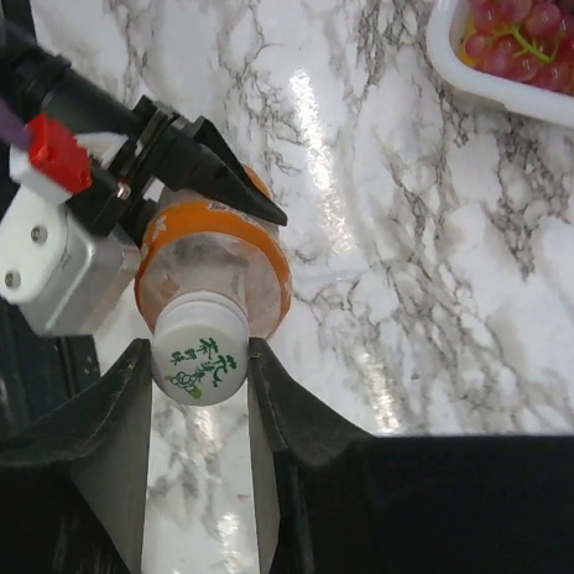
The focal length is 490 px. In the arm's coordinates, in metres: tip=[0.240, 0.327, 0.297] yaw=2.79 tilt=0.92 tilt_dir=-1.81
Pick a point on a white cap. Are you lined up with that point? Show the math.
White cap: at (201, 337)
Spot straight below the gripper: (202, 348)
Error right in the picture: about 0.004 m
Error up in the picture: about 0.005 m
Picture right, in the arm's axes = (cos(yaw), sin(yaw)) = (cos(2.79), sin(2.79)) = (-0.939, 0.344)
Picture up, in the arm's axes = (-sin(yaw), cos(yaw)) = (-0.344, -0.939)
Move = error right * picture right + error up * picture up = 0.004 * (-0.939, 0.344) + 0.005 * (-0.344, -0.939) = (-0.005, -0.003) m
New position = tip + move = (0.240, 0.327) + (-0.005, -0.003) = (0.235, 0.324) m
Length of the move = sqrt((-0.005)^2 + (-0.003)^2) = 0.006 m
Lined up (within 0.02 m)? 0.006 < 0.02, so yes
